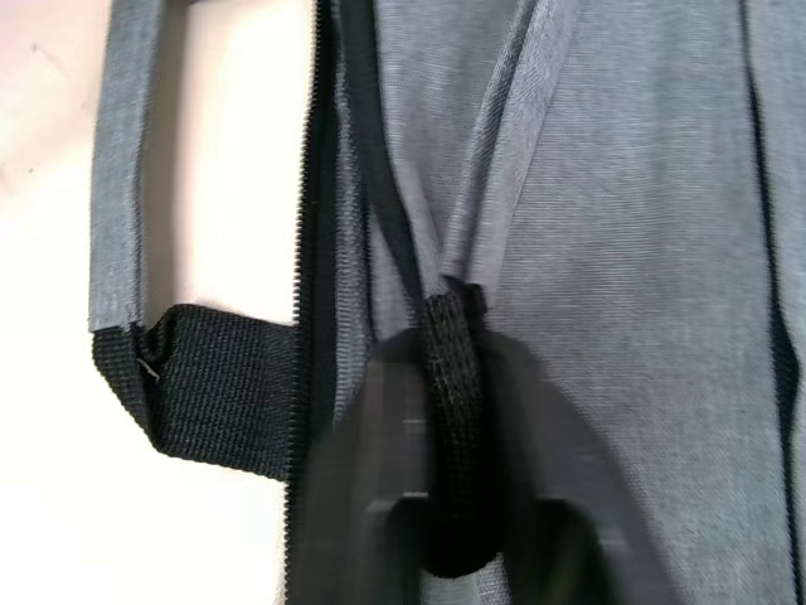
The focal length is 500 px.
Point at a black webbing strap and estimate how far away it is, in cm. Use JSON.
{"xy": [203, 381], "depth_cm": 11.6}
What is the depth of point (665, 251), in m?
0.120
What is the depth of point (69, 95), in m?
0.134
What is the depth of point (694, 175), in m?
0.124
